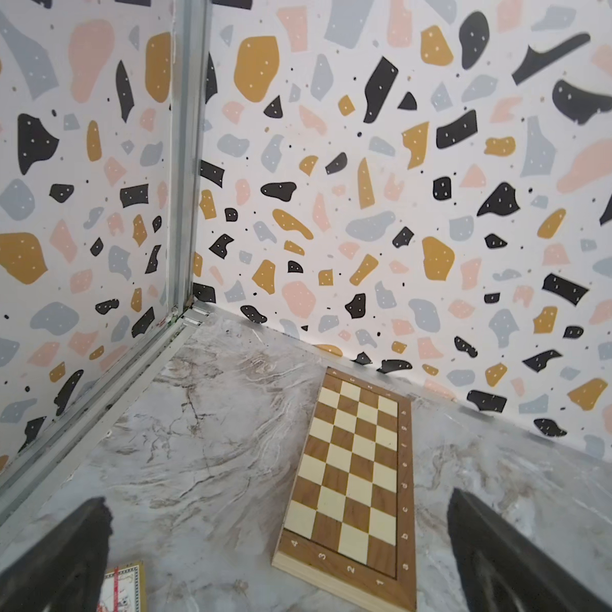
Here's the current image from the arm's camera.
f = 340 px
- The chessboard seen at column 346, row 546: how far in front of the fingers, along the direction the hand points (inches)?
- roughly 4.7 in
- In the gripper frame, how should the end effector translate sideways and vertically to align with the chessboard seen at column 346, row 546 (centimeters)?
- right 5.5 cm and down 20.9 cm
